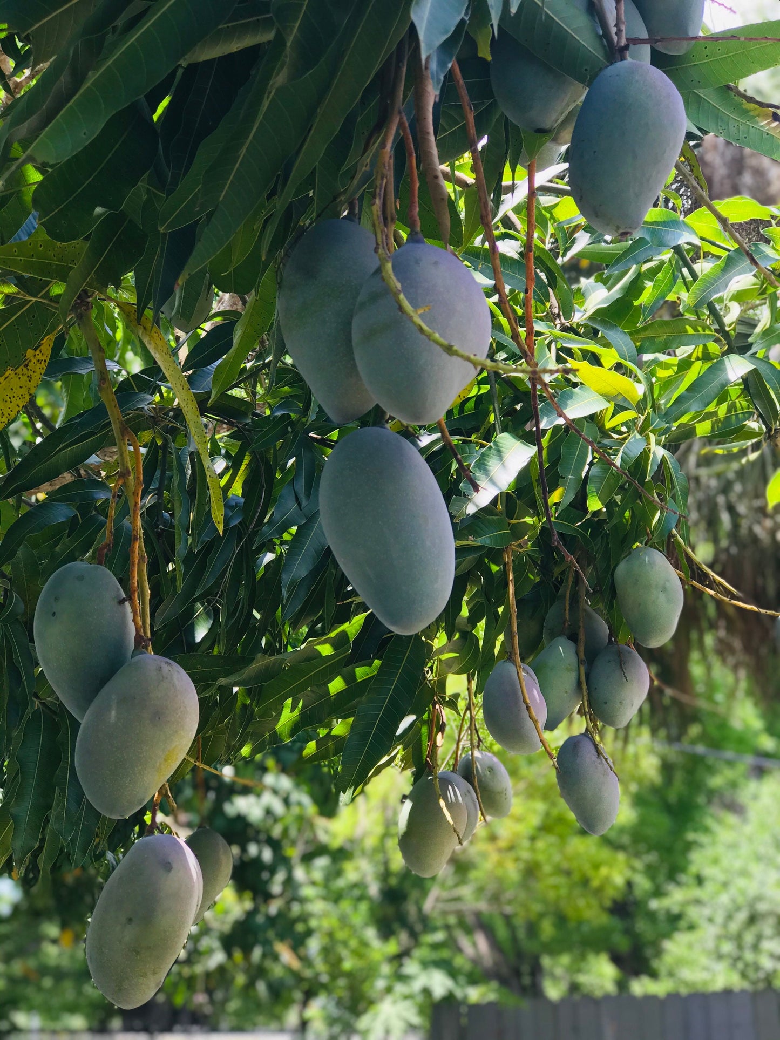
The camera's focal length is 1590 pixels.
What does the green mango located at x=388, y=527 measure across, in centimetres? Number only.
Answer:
7
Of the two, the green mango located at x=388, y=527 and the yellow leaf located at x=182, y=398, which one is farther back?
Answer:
yellow leaf
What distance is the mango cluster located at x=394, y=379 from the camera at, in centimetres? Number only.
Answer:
87
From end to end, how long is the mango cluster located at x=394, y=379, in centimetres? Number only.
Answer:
24
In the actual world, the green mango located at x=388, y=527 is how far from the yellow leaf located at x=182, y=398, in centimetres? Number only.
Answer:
29
